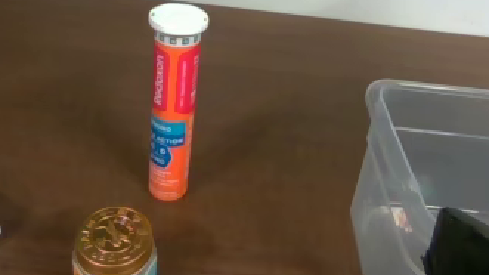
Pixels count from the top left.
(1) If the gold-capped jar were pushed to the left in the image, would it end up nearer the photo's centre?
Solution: no
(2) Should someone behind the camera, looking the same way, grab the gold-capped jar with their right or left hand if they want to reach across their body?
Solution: right
